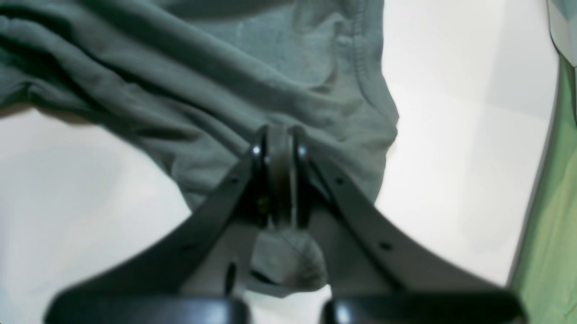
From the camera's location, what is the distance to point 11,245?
0.144m

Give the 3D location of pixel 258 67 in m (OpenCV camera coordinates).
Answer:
(-0.022, -0.068, 0.177)

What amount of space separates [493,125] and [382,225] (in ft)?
1.009

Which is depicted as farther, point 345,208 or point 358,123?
point 358,123

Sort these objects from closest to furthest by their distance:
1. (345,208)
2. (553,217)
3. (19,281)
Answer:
(345,208) → (19,281) → (553,217)

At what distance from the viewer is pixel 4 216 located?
14.5 centimetres

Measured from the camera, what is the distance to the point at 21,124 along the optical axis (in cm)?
15.4

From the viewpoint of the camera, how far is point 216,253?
5.9 cm

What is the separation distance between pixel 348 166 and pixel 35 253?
0.696 feet

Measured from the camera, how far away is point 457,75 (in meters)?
0.276

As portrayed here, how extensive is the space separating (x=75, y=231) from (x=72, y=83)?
0.093 meters

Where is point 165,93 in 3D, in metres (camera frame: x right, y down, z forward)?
(-0.083, -0.046, 0.166)

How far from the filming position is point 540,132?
0.305 metres

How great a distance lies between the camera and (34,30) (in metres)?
0.143

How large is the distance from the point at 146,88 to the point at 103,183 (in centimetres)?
6.9

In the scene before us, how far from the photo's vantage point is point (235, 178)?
8.6 centimetres

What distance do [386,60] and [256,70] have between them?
0.146 m

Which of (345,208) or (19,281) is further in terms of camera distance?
(19,281)

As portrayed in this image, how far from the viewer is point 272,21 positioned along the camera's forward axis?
203 mm

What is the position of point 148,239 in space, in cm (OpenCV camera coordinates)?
(-9.5, 5.2, 16.5)

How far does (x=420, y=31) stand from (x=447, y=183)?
16.8cm

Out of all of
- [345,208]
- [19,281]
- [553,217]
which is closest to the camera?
[345,208]
